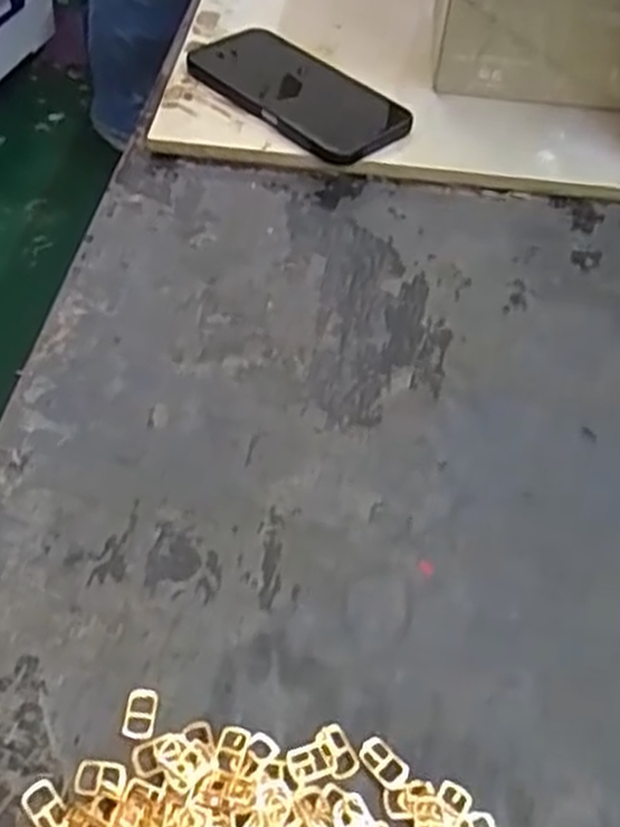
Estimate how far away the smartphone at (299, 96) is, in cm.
59.2
